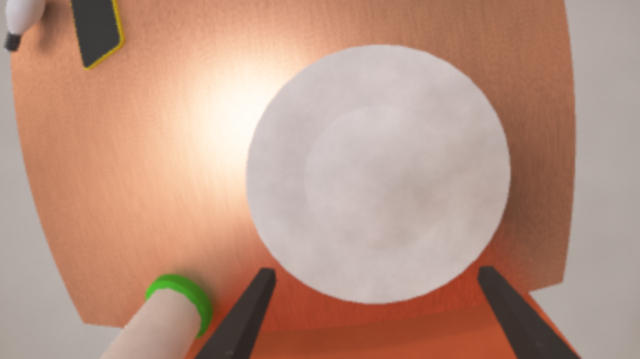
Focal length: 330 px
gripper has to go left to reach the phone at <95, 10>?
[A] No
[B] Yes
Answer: B
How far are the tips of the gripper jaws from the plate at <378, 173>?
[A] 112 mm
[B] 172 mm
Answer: B
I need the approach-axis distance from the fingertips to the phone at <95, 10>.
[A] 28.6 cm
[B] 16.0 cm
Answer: B
